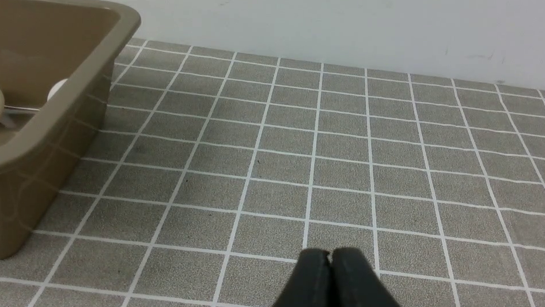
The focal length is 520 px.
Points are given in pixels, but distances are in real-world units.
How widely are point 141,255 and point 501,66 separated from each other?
0.446 meters

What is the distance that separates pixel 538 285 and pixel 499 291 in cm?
3.0

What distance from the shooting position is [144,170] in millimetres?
405

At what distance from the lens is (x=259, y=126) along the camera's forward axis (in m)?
0.472

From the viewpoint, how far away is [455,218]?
386 millimetres

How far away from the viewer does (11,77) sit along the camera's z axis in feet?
1.471

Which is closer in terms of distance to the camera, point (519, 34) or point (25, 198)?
point (25, 198)

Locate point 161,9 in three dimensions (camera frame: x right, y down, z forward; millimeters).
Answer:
(-119, -155, 576)

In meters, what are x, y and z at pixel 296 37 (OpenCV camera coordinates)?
(0.027, -0.128, 0.579)

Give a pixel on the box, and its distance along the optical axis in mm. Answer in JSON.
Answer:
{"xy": [37, 131], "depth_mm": 286}

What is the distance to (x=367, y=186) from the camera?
40.9 cm

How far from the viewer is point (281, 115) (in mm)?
491

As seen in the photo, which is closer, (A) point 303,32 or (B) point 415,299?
(B) point 415,299

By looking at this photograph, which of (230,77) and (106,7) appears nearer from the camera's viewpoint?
(106,7)

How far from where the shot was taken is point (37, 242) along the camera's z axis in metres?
0.337

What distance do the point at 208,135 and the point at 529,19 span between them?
362 millimetres

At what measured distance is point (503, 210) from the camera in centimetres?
39.8

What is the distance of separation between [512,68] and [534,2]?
0.255ft
